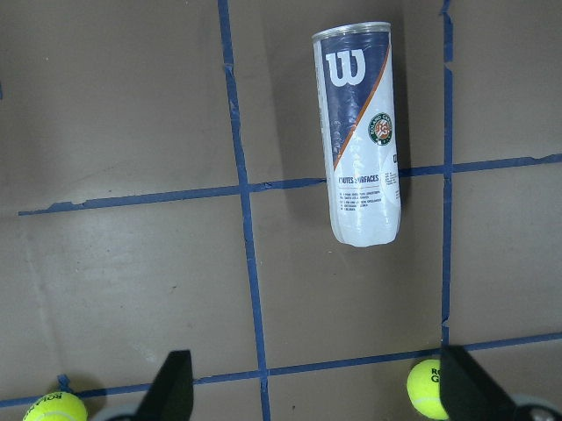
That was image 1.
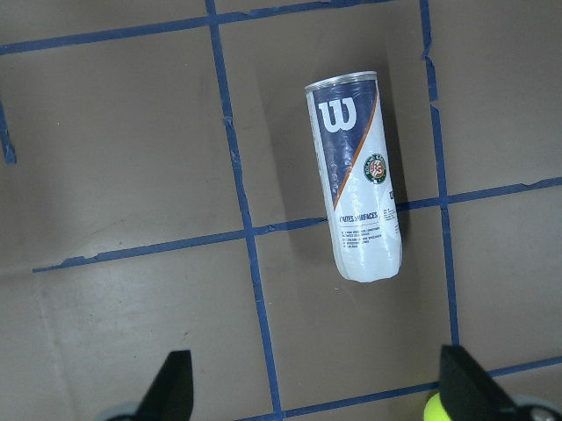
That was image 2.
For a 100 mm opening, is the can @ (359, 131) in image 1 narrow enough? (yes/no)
Yes
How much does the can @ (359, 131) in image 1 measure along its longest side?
I'd guess 212 mm.
